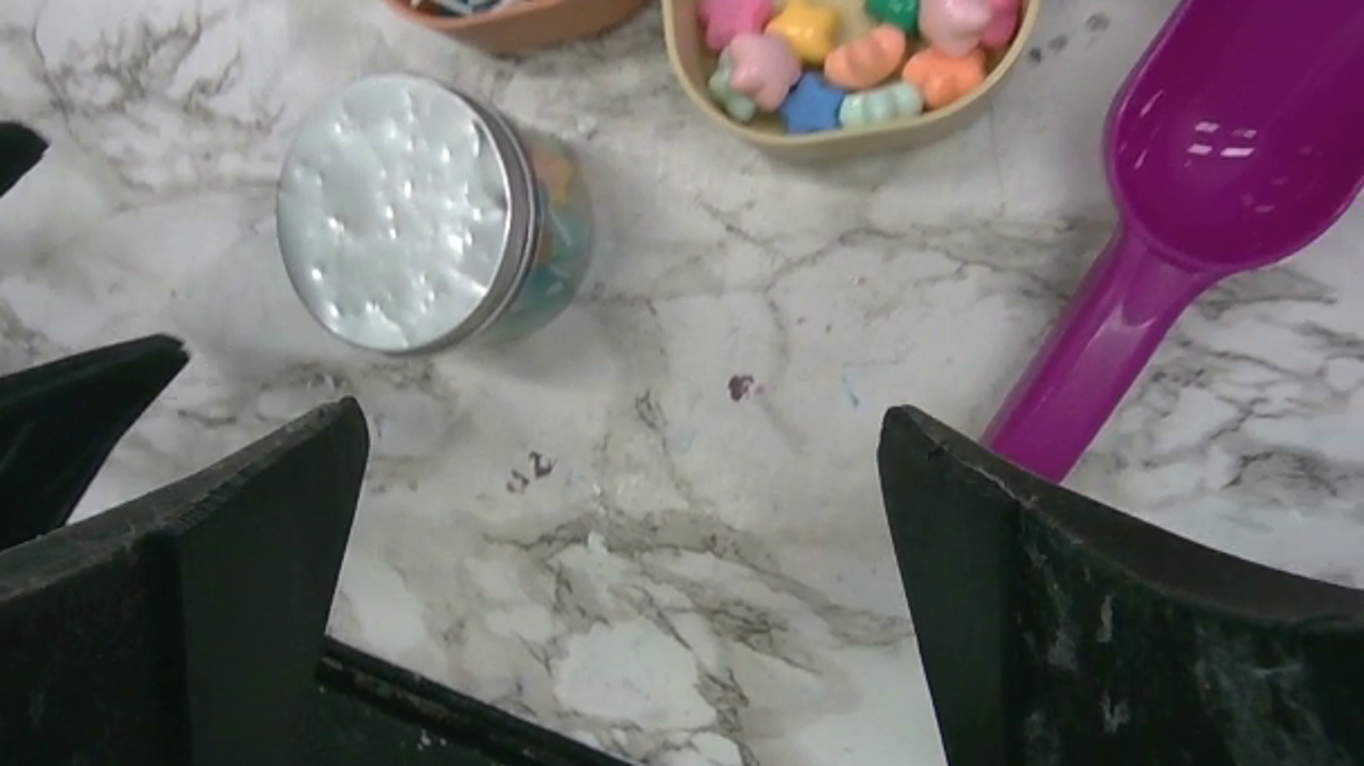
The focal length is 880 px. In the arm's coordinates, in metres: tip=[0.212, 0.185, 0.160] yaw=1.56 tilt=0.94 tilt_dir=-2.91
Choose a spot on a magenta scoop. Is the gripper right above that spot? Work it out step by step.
Magenta scoop: pixel (1237, 120)
Going straight down, the gripper lands at: (781, 388)
Gap right in the image ≈ 0.128 m
Gap up in the image ≈ 0.071 m
Image right, in the arm's axes = (cos(yaw), sin(yaw)) = (cos(1.56), sin(1.56)) = (0.011, 1.000)
Image up, in the arm's axes = (-sin(yaw), cos(yaw)) = (-1.000, 0.011)
Move = gap right · image right + gap up · image up = 0.128 · (0.011, 1.000) + 0.071 · (-1.000, 0.011) = (-0.070, 0.129) m
Goal = tip + move = (0.212, 0.185) + (-0.070, 0.129) = (0.142, 0.314) m
Length of the move = √((-0.070)² + 0.129²) = 0.147 m
Lined up (within 0.02 m)? 0.147 ≥ 0.02, so no
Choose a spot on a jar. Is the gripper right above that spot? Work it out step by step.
Jar: pixel (432, 221)
Going straight down, the gripper lands at: (781, 388)
Gap right in the image ≈ -0.088 m
Gap up in the image ≈ 0.051 m
Image right, in the arm's axes = (cos(yaw), sin(yaw)) = (cos(1.56), sin(1.56)) = (0.011, 1.000)
Image up, in the arm's axes = (-sin(yaw), cos(yaw)) = (-1.000, 0.011)
Move = gap right · image right + gap up · image up = -0.088 · (0.011, 1.000) + 0.051 · (-1.000, 0.011) = (-0.052, -0.087) m
Goal = tip + move = (0.212, 0.185) + (-0.052, -0.087) = (0.160, 0.098) m
Length of the move = √((-0.052)² + (-0.087)²) = 0.101 m
Lined up (within 0.02 m)? 0.101 ≥ 0.02, so no
